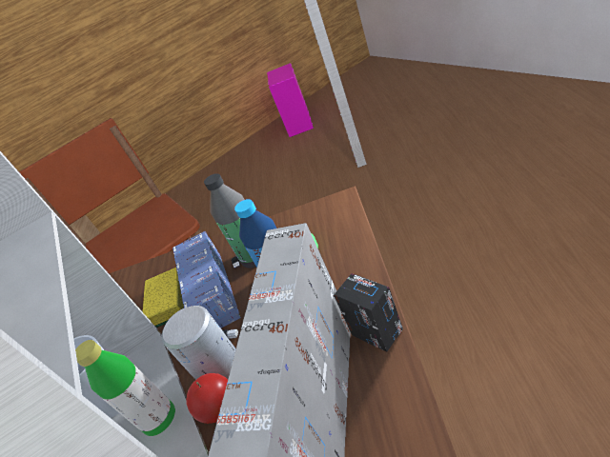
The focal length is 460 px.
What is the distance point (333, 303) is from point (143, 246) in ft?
4.44

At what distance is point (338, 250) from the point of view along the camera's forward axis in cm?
81.9

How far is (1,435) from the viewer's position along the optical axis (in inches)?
13.14

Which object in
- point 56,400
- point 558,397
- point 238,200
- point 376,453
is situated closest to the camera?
point 56,400

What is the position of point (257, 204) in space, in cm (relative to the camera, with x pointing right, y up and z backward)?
(-26.8, 13.8, -260.4)

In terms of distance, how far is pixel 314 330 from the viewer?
1.715ft

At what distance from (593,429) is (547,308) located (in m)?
0.41

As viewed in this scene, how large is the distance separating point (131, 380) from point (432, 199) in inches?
69.84

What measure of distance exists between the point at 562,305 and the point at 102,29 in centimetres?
259.4

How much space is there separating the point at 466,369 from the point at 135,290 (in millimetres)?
1065

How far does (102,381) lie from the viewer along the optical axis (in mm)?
572

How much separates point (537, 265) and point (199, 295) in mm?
1374

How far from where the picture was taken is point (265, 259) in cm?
54.0

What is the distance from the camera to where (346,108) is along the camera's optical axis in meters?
2.31

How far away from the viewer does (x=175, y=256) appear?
85.7 centimetres

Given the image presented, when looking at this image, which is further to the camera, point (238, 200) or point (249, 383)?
point (238, 200)

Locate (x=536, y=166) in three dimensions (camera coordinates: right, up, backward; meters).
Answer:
(1.040, 0.281, -2.065)

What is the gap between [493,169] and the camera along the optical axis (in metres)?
2.14

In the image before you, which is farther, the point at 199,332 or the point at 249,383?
the point at 199,332

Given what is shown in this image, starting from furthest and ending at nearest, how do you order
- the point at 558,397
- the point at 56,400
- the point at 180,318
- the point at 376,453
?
1. the point at 558,397
2. the point at 180,318
3. the point at 376,453
4. the point at 56,400

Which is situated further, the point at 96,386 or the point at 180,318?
the point at 180,318

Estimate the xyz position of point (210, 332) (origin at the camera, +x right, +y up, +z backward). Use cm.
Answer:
(-13.2, -14.6, -64.1)

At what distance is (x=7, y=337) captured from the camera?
31.0 centimetres
